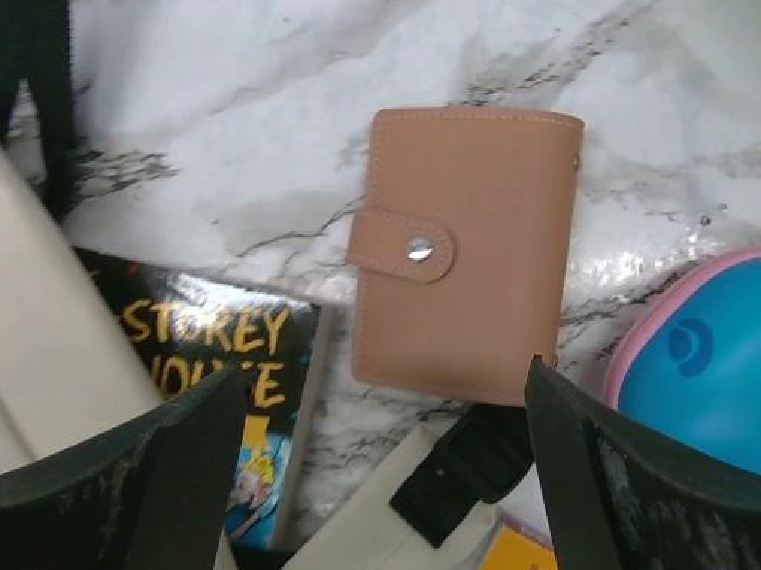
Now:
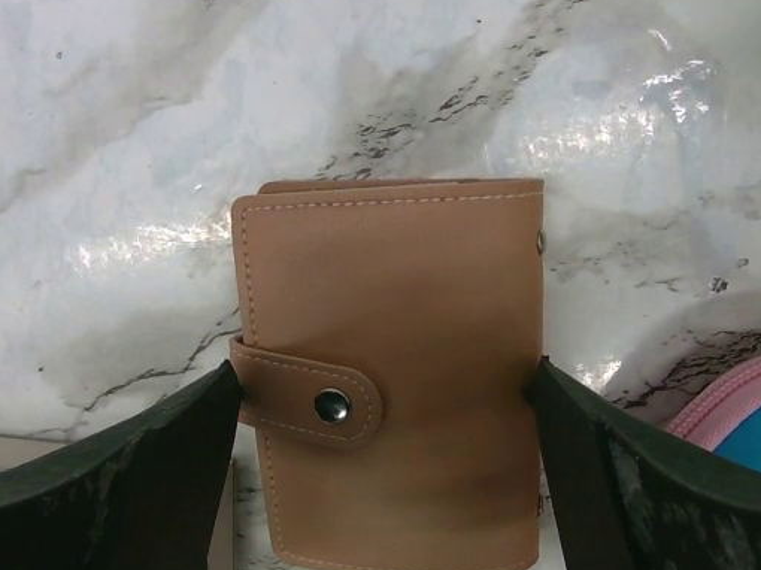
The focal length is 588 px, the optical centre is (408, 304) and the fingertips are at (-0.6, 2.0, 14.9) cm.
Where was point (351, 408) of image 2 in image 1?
[432, 251]
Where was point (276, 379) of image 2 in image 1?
[381, 228]
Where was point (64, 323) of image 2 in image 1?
[241, 191]
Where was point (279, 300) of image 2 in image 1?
[394, 177]
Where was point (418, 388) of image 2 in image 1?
[485, 244]
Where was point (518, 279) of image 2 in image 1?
[558, 180]
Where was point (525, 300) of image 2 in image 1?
[562, 194]
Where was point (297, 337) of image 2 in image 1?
[402, 202]
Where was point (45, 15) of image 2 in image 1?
out of view
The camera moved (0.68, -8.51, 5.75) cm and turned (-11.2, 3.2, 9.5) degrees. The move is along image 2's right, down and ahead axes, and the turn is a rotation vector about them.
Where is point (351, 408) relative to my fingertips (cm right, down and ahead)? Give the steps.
In image 1: (432, 251)
Lens distortion: small
With the camera's turn undone = (432, 251) rotated by (11.2, -3.2, -9.5) degrees = (380, 131)
Disparity in y = 131 - 408 = -277 px
Pixels from centre = 131 - 304 = -173 px
Depth = (focal length * move down - pixels from centre * move ahead) / disparity = (588 * (-8.51) - (-173) * 5.75) / (-277) = (-5003.88 - (-994.75)) / (-277) = -4009.13 / (-277) = 14.5 cm
Right of the camera = (x - centre x) * depth / focal length = (351 - 408) * 14.5 / 588 = -1.4 cm
Down from the camera = (y - centre y) * depth / focal length = (408 - 304) * 14.5 / 588 = 2.6 cm
Offset = (right, down, depth) - fingertips = (-1.4, 2.6, 14.5) - (-0.6, 2.0, 14.9) = (-0.8, 0.6, -0.4) cm
Between the fingers? yes
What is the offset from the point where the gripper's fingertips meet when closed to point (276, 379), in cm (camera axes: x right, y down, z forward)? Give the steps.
In image 1: (381, 228)
Lens distortion: small
With the camera's turn undone = (381, 228) rotated by (11.2, -3.2, -9.5) degrees = (323, 115)
Disparity in y = 115 - 379 = -264 px
Pixels from centre = 115 - 304 = -189 px
Depth = (focal length * move down - pixels from centre * move ahead) / disparity = (588 * (-8.51) - (-189) * 5.75) / (-264) = (-5003.88 - (-1086.75)) / (-264) = -3917.13 / (-264) = 14.8 cm
Right of the camera = (x - centre x) * depth / focal length = (276 - 408) * 14.8 / 588 = -3.3 cm
Down from the camera = (y - centre y) * depth / focal length = (379 - 304) * 14.8 / 588 = 1.9 cm
Offset = (right, down, depth) - fingertips = (-3.3, 1.9, 14.8) - (-0.6, 2.0, 14.9) = (-2.7, -0.1, -0.1) cm
Between the fingers? maybe
